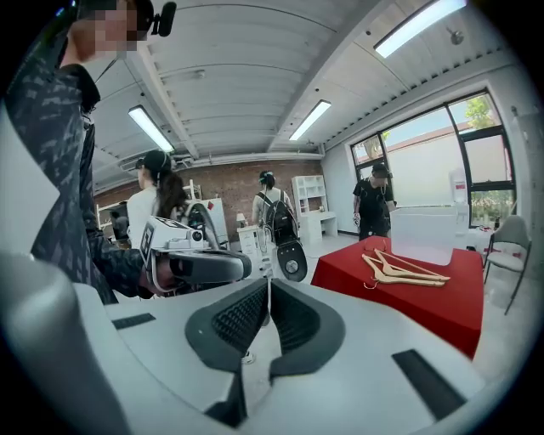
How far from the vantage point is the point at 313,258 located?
250.4 centimetres

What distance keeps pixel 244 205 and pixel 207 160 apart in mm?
1515

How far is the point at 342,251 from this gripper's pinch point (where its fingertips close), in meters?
0.867

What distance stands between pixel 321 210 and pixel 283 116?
117.88 inches

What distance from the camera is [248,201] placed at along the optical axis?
3581mm

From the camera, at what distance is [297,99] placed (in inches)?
62.05

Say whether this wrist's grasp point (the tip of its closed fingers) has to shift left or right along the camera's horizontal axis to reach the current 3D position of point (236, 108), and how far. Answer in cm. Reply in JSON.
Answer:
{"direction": "left", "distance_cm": 58.1}

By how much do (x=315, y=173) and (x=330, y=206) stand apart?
48.81 inches

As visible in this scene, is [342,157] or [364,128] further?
[342,157]

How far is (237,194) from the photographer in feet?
11.440

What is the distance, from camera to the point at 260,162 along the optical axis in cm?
365.0

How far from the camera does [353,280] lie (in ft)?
1.647

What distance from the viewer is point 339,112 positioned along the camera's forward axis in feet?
6.831

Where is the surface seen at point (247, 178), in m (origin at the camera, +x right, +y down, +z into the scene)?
(-0.664, -1.073, 3.557)

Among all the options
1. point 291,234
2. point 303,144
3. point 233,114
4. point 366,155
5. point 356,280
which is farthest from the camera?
point 303,144

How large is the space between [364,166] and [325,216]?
178.4cm

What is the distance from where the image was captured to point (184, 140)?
2.035 metres

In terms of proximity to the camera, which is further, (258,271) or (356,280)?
(258,271)

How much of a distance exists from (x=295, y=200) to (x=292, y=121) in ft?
7.110

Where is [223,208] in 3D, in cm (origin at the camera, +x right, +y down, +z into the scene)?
(-128.4, -21.6, 339.2)

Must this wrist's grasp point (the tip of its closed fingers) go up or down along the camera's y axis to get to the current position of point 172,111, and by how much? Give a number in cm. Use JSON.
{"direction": "up", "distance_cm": 161.7}

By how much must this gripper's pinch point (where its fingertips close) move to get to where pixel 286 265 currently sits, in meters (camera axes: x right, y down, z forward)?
(0.160, 0.453, 1.172)

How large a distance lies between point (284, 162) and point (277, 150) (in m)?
0.446

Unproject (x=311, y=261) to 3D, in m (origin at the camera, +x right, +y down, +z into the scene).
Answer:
(0.794, 0.882, 2.402)

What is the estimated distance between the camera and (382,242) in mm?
752

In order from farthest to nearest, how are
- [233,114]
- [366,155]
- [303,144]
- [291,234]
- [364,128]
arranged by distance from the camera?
[303,144] > [366,155] > [364,128] > [233,114] > [291,234]

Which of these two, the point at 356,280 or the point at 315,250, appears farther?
the point at 315,250
